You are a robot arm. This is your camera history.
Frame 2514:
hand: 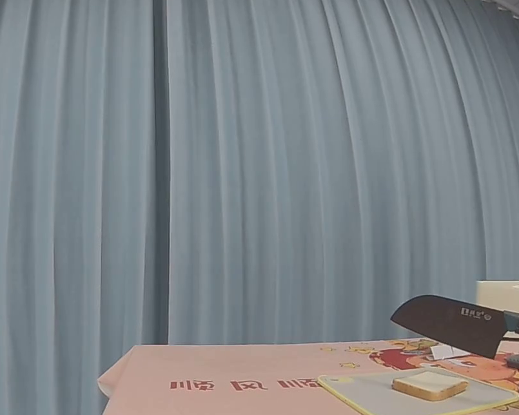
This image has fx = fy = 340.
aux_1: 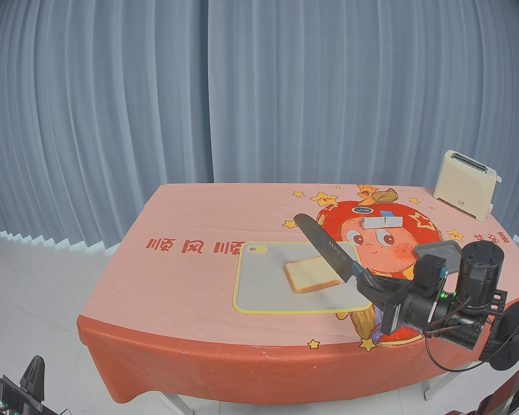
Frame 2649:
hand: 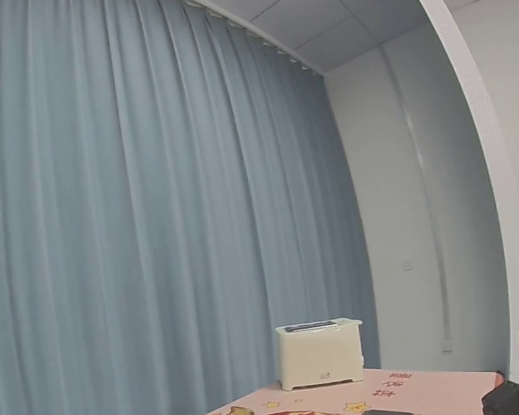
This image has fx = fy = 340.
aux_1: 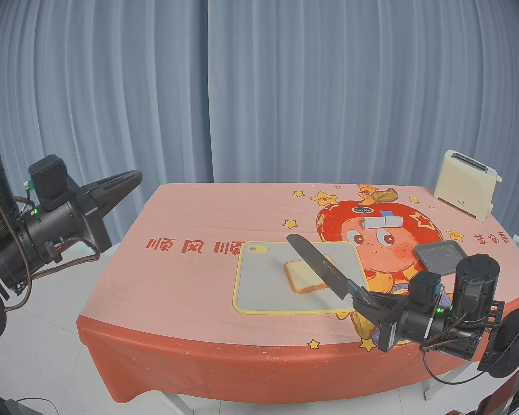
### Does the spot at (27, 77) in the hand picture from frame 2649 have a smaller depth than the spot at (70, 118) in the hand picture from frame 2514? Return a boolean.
true

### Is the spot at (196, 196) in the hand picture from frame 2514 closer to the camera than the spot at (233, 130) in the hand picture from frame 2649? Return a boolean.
true

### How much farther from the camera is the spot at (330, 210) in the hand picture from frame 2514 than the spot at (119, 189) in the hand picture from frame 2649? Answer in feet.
0.7 feet

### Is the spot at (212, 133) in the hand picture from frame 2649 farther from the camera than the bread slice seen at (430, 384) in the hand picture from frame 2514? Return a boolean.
true

